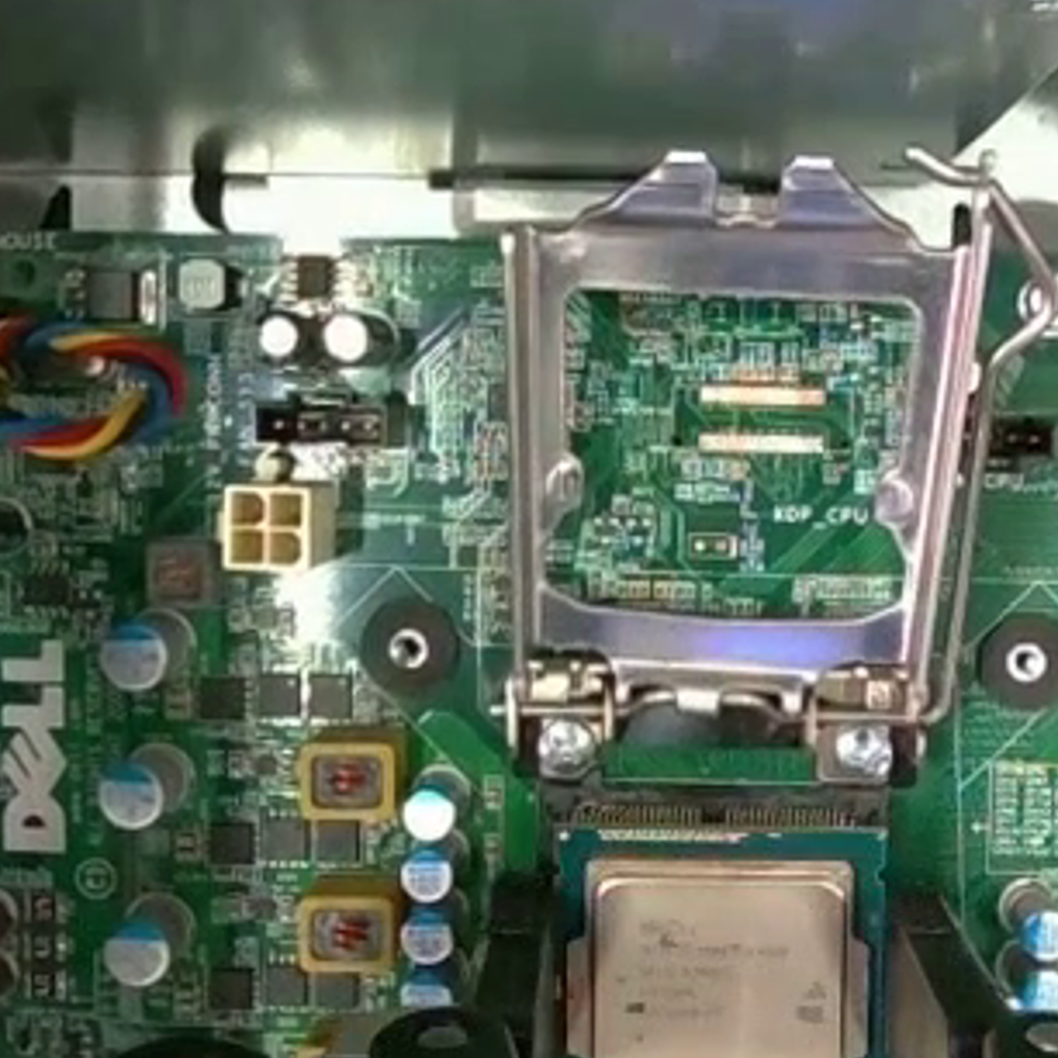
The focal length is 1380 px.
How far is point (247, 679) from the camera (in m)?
0.168
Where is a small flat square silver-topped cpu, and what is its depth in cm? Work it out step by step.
Location: (713, 997)
Edges: (586, 997), (866, 997)
Apparent size = 866 - 586 = 280 px
Actual size ≈ 3.2 cm
Depth = focal length * actual size / apparent size = 1380 * 3.2 / 280 = 15.8 cm
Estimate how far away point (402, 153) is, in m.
0.155
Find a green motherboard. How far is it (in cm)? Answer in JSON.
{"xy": [12, 679], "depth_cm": 16.7}
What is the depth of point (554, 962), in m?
0.148
